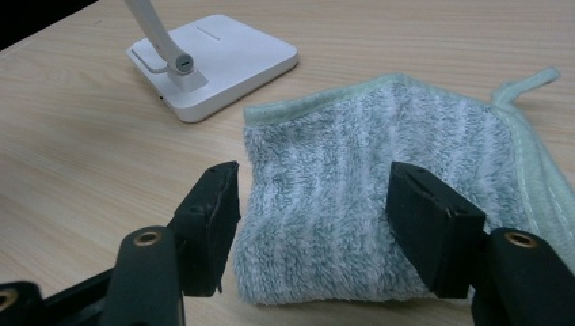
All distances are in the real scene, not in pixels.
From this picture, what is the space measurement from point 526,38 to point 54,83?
1.554 ft

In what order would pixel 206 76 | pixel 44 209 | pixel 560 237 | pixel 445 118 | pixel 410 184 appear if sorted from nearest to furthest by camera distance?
1. pixel 410 184
2. pixel 560 237
3. pixel 445 118
4. pixel 44 209
5. pixel 206 76

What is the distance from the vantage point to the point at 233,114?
0.236 metres

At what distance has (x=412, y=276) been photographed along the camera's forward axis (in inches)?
4.13

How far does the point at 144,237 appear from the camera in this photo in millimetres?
65

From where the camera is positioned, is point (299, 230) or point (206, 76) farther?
point (206, 76)

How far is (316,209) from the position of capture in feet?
0.416

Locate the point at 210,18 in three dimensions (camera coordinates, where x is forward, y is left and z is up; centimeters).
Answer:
(34.5, 8.9, 17.0)

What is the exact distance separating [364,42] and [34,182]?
0.980 ft

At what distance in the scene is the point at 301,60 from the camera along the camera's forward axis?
0.275 metres

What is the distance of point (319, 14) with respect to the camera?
1.109 ft

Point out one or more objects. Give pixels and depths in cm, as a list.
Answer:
- cloth (380, 204): 11.6 cm

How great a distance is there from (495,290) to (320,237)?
0.211 feet

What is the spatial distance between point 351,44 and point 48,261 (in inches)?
11.21

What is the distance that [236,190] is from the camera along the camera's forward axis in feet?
0.305

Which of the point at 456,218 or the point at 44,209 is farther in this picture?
the point at 44,209

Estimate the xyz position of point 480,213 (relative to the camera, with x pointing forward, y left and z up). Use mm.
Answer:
(65, -43, -11)

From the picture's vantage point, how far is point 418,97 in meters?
0.141
